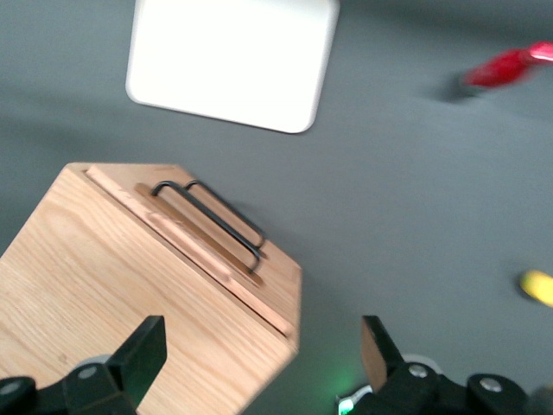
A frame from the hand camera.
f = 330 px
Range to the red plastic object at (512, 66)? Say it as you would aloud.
Nineteen inches.

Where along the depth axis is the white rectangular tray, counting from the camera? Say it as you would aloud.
Twenty-six inches.

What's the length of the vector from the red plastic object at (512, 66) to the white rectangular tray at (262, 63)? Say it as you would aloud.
Seventeen inches.

